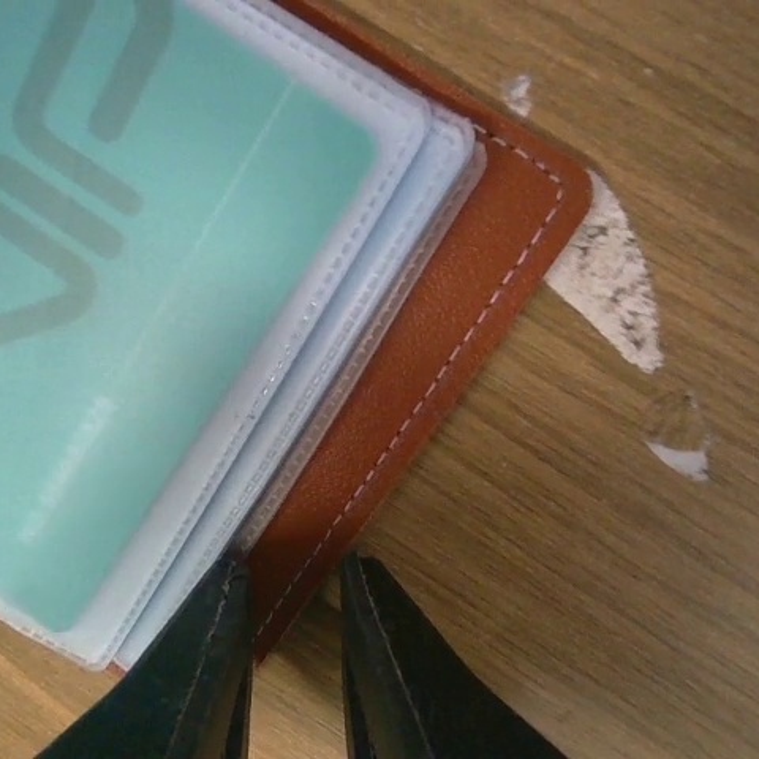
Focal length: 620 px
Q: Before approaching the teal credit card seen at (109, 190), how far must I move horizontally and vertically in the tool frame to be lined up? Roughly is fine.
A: left 2 cm, up 6 cm
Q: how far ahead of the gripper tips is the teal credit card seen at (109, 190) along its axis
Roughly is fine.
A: about 1 cm
